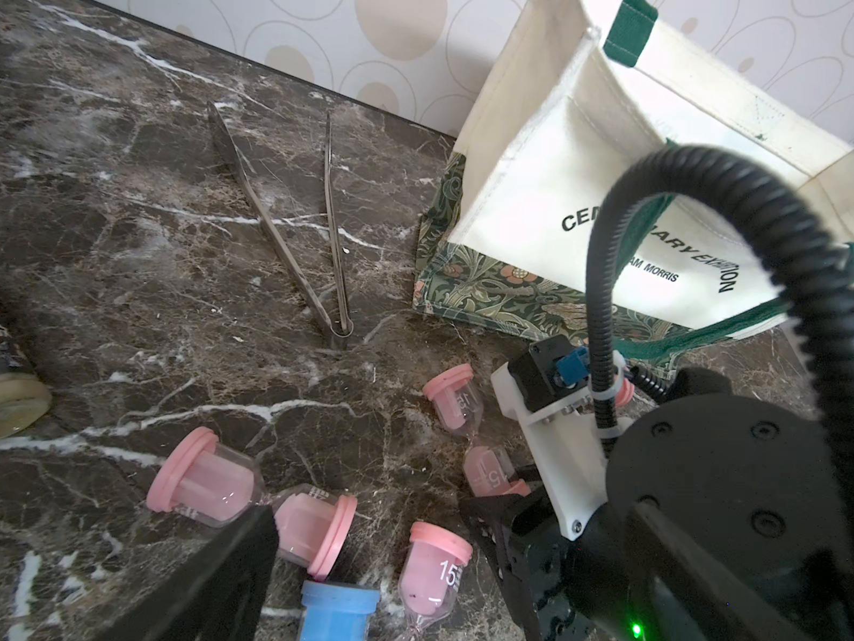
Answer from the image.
What about the canvas bag at (601, 88), within 0.1 m of the jaw tips? Return a boolean.
=> false
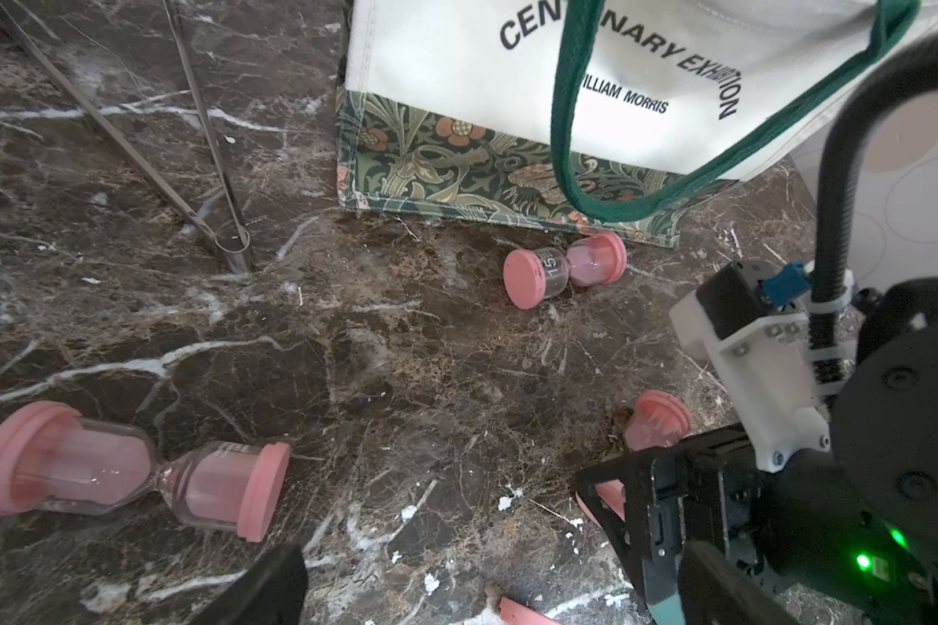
What about the canvas bag at (698, 87), within 0.7 m of the jaw tips? Return a boolean.
=> true
